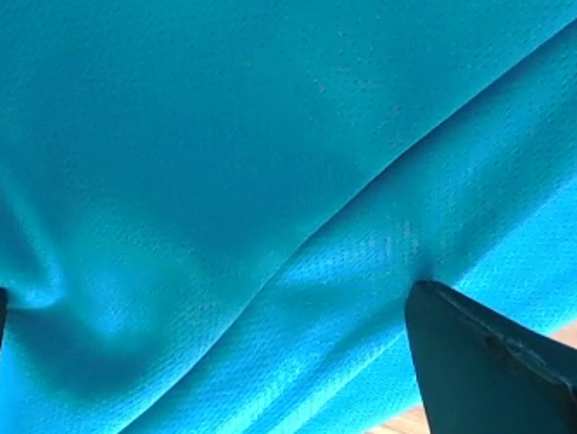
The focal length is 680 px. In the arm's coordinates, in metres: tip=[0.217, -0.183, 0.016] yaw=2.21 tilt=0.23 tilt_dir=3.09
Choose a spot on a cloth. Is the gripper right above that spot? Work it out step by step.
Cloth: at (194, 71)
Where the gripper would land: (209, 296)
Gap right in the picture: about -0.002 m
Gap up in the picture: about 0.051 m
Picture right, in the arm's axes = (cos(yaw), sin(yaw)) = (cos(2.21), sin(2.21)) = (-0.597, 0.803)
Picture up, in the arm's axes = (-sin(yaw), cos(yaw)) = (-0.803, -0.597)
Move = gap right * picture right + gap up * picture up = -0.002 * (-0.597, 0.803) + 0.051 * (-0.803, -0.597) = (-0.040, -0.032) m
Target = tip + move = (0.217, -0.183) + (-0.040, -0.032) = (0.177, -0.215) m
Length of the move = sqrt((-0.040)^2 + (-0.032)^2) = 0.051 m
Lined up (within 0.02 m)? 0.051 >= 0.02, so no
